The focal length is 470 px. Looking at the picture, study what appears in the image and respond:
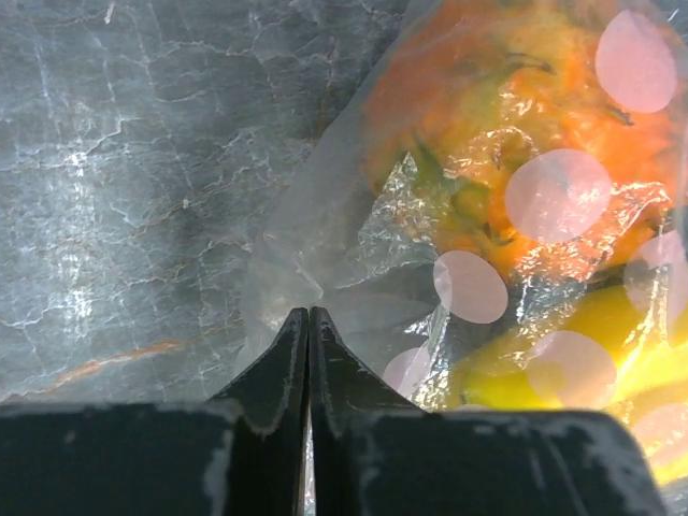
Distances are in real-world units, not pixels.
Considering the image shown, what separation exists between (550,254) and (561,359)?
0.099ft

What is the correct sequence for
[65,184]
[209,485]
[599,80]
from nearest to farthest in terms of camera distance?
[209,485] < [599,80] < [65,184]

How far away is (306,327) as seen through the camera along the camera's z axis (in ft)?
0.408

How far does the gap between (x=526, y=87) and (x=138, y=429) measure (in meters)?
0.133

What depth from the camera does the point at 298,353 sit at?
0.103m

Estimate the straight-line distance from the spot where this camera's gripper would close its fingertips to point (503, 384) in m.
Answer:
0.061

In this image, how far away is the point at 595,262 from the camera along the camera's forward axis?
13.3cm

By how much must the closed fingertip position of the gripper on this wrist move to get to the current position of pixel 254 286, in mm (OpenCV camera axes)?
(-29, -6, 59)

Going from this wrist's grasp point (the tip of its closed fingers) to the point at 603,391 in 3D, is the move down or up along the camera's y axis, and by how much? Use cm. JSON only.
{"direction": "down", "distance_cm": 1.8}

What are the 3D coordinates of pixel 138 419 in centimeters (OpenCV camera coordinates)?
(-1.5, 1.2, 3.2)

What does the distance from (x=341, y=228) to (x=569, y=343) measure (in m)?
0.096

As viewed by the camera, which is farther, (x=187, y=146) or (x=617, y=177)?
(x=187, y=146)

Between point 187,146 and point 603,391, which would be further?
point 187,146

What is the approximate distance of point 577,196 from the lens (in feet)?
0.423

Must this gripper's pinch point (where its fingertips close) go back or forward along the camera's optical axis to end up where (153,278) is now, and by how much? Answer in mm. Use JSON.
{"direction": "forward", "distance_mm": 42}

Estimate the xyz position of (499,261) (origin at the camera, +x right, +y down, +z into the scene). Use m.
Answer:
(0.044, 0.001, 0.135)

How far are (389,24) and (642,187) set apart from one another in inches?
4.66

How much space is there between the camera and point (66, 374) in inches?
7.44

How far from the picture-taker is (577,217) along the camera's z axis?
130 millimetres

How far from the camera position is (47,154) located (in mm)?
163

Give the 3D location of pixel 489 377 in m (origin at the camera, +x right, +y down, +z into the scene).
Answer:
(0.042, 0.035, 0.138)

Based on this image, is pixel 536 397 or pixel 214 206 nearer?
pixel 536 397

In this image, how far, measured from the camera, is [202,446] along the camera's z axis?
0.031m

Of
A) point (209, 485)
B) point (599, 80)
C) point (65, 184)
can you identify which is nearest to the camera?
point (209, 485)

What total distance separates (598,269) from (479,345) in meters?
0.039

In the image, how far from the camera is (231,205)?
0.634 ft

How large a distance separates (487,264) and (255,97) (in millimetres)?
112
